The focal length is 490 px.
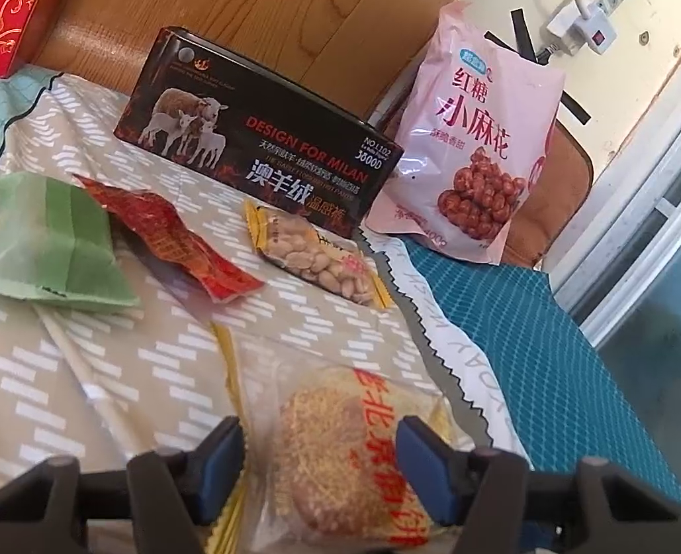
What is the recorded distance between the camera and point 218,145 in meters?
0.331

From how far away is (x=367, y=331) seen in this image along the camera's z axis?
27.1cm

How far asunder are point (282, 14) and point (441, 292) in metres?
0.310

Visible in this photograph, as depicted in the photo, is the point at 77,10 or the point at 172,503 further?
the point at 77,10

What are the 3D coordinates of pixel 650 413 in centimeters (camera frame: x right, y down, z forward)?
(42.8, 17.8, 56.0)

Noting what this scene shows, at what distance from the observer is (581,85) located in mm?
606

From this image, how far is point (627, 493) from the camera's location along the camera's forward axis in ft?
0.246

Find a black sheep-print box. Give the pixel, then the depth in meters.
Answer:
(265,151), 0.342 meters

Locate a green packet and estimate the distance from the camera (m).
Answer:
(53, 250), 0.149 m

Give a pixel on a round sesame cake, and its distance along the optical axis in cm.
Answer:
(351, 456), 13.9 cm

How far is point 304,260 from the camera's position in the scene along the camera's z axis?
27.7 centimetres

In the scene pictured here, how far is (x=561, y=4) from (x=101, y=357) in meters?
0.641

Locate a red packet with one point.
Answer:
[179, 237]

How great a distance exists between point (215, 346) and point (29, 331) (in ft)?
0.248

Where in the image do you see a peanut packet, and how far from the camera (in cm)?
(317, 260), 28.2 cm

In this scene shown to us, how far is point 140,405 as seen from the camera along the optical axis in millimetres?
145

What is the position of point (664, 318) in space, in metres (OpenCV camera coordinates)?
(0.458, 0.050, 0.587)

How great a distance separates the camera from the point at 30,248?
0.471 feet

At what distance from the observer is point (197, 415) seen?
15.7 centimetres

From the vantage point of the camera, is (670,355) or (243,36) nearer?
(243,36)

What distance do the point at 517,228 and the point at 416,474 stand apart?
2.096 feet

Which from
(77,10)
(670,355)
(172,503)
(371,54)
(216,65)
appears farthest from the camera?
(670,355)
